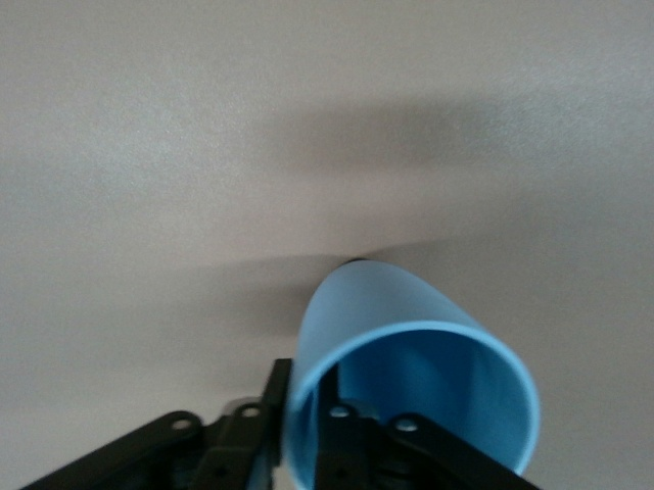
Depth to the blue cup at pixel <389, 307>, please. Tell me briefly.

13.2 cm.

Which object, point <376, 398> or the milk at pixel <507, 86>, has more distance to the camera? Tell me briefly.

I'd need a view that shows the milk, and this one doesn't.

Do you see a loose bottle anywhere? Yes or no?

No.

